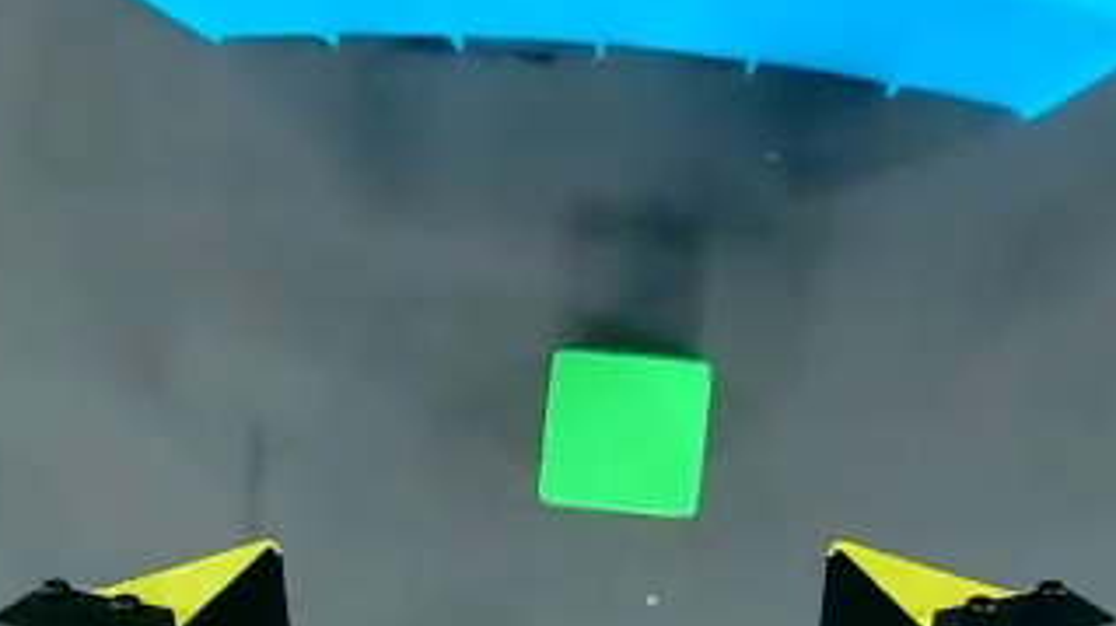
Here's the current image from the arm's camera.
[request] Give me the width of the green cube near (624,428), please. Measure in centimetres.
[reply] Just about 2.9 cm.
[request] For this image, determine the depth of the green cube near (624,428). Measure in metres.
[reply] It's about 0.135 m away.
